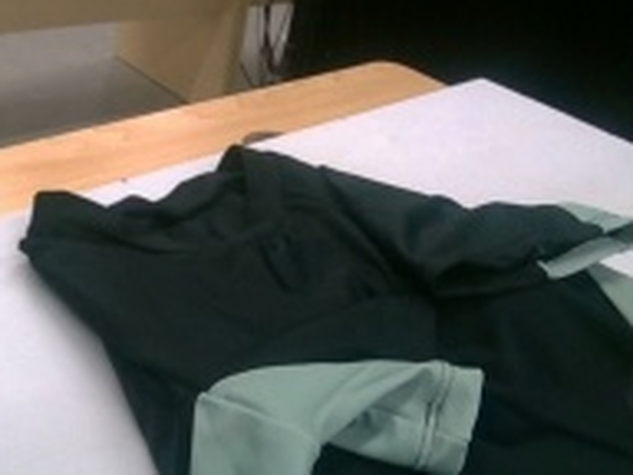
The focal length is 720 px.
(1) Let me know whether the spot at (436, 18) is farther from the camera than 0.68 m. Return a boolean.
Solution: true
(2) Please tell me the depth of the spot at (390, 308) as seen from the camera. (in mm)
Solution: 323 mm
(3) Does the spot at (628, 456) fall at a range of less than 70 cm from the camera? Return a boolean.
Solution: true
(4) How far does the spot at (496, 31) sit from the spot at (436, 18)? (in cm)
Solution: 14.4 cm
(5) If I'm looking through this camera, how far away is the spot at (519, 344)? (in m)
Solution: 0.324 m
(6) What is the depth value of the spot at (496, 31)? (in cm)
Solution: 125.8 cm
